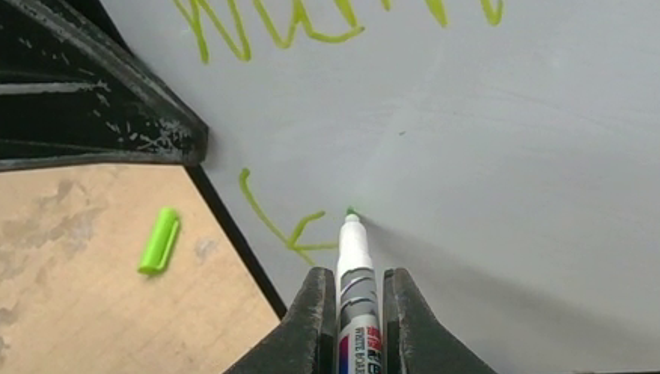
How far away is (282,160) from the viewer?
20.0 centimetres

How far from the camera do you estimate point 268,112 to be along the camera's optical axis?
7.49 inches

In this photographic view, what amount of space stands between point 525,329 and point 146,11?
0.505 ft

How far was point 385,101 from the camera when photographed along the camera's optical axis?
0.580 feet

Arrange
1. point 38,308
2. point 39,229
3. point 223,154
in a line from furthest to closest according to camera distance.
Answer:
point 39,229
point 38,308
point 223,154

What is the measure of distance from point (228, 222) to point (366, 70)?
81 mm

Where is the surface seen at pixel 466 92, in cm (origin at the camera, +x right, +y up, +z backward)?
(3.5, 2.4, -16.8)

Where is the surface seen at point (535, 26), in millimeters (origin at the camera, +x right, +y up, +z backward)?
(48, 38, -152)

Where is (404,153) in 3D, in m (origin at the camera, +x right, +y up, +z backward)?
(0.021, 0.009, -0.186)

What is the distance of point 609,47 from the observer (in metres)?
0.150

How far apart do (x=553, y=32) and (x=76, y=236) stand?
0.369 m

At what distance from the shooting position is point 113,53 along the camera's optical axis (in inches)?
7.10

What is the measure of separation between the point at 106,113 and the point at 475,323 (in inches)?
5.34

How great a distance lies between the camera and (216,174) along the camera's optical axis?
21.2cm

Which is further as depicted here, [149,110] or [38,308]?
[38,308]

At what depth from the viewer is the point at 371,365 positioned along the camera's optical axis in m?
0.109

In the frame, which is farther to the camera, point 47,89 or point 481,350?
point 481,350

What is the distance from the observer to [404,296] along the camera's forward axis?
13.4 centimetres

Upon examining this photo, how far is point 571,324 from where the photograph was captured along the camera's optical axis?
20.9 centimetres

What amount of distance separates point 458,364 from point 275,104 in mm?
111

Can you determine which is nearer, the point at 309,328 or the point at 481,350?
the point at 309,328

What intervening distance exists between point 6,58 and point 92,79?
0.022m

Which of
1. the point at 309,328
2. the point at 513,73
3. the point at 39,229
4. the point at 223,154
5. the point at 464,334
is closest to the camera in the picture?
the point at 309,328
